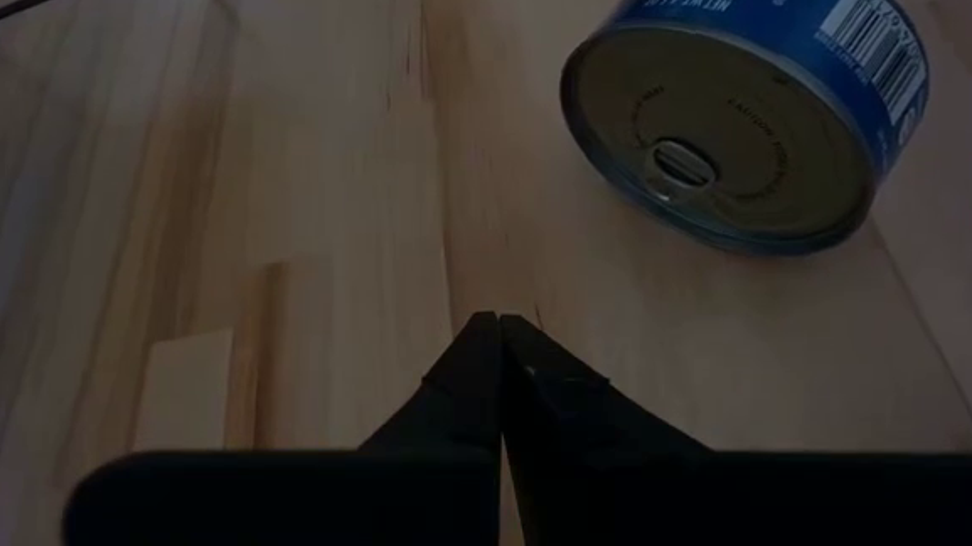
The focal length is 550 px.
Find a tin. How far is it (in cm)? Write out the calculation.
Location: (747, 95)
Edge pixels: (615, 10), (889, 169)
Span in pixels = √((889 - 615)² + (169 - 10)²) = 317 px
Actual span ≈ 7.2 cm
Distance = focal length × actual span / span in pixels = 550 × 7.2 / 317 = 12.5 cm
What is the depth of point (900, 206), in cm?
16.8
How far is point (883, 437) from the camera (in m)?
0.14
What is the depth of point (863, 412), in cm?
14.8
